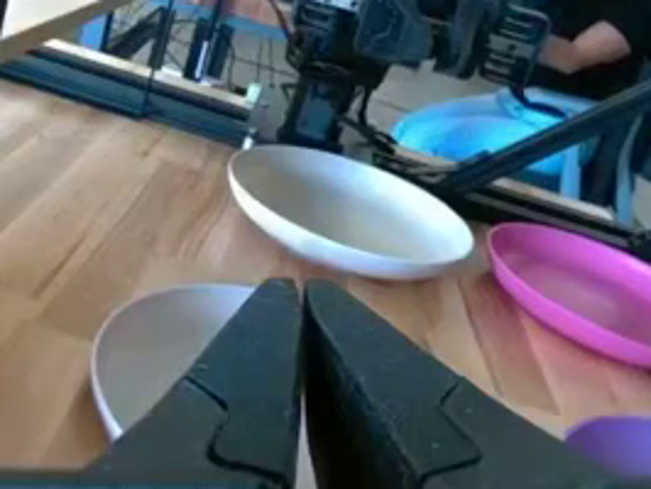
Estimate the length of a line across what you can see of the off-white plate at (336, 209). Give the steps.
Actual size ≈ 19.4 cm
Opposite edges: (227, 175), (467, 254)
Size in the image = √((467 − 227)² + (254 − 175)²) = 253 px
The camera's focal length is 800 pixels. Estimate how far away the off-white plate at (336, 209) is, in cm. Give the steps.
Distance = focal length × actual size ÷ size in the image = 800 × 19.4 ÷ 253 = 61.3 cm
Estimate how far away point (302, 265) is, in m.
0.566
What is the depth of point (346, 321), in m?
0.090
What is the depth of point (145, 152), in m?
0.687
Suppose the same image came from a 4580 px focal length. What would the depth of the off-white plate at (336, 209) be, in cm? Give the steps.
Distance = focal length × actual size ÷ size in the image = 4580 × 19.4 ÷ 253 = 351.2 cm
